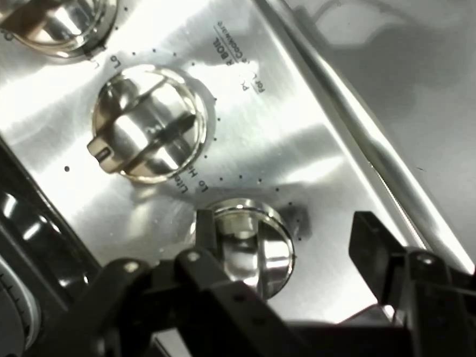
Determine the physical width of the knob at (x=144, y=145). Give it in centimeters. Roughly 5.2 centimeters.
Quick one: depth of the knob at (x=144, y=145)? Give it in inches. Roughly 6.5 inches.
